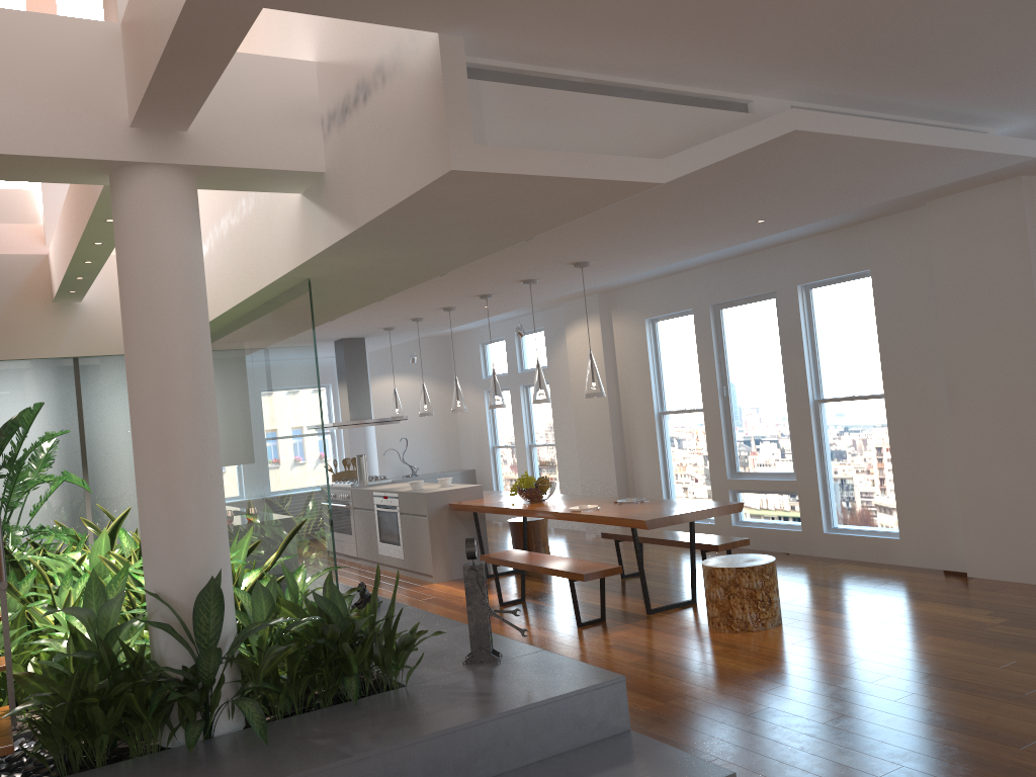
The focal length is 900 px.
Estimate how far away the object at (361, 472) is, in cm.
996.8
